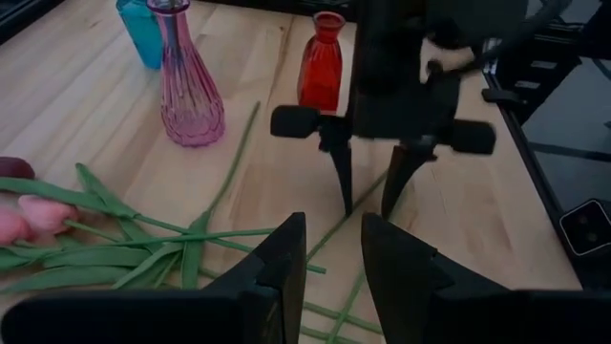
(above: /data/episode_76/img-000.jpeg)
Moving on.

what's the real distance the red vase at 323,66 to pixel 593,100 259.7 cm
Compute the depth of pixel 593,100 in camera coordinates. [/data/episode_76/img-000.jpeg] 207.7 cm
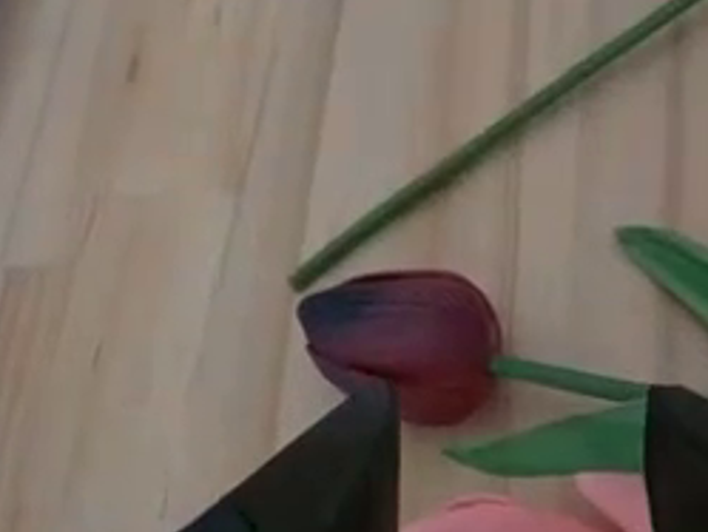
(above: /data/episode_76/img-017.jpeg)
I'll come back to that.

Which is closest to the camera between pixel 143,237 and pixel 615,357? pixel 615,357
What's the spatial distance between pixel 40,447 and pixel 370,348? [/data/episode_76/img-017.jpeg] 10.3 cm
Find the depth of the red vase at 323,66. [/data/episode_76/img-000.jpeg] 36.9 cm
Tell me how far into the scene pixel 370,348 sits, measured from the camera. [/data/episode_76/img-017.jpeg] 19.9 cm
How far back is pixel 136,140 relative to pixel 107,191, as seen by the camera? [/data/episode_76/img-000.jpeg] 4.9 cm
